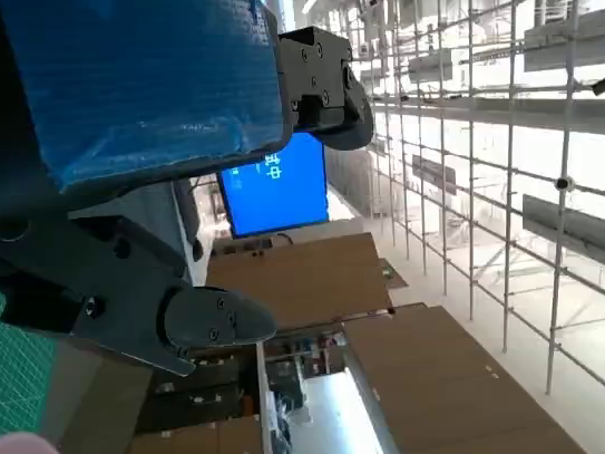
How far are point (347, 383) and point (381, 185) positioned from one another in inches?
104.67

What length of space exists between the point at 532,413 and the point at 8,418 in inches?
100.52

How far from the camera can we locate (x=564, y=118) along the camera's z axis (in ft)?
8.464

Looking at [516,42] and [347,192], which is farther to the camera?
[347,192]

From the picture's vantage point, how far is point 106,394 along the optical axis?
88.85 inches

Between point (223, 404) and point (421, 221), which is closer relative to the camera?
point (223, 404)

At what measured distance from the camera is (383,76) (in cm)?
462.4

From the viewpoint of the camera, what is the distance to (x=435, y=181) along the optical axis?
4.221 m

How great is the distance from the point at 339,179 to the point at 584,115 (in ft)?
11.222

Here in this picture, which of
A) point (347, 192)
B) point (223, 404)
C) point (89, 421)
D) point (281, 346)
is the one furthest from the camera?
point (347, 192)

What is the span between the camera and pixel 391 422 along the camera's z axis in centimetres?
234.8

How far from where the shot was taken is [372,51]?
471.6cm

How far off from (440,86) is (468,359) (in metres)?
2.239

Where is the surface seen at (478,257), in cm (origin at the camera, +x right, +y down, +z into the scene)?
(150.7, 25.9, 376.3)

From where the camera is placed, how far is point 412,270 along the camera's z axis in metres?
4.397

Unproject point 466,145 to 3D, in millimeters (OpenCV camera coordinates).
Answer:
(1379, -685, 3710)

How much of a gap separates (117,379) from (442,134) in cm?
320.7

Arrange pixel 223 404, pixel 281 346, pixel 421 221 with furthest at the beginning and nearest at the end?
pixel 421 221, pixel 281 346, pixel 223 404

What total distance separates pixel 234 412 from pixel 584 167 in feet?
8.325

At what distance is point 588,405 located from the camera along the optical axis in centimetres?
246.9

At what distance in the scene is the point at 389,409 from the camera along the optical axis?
2.434m

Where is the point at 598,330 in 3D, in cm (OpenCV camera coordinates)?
(184.1, 64.4, 271.6)

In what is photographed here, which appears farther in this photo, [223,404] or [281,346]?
[281,346]
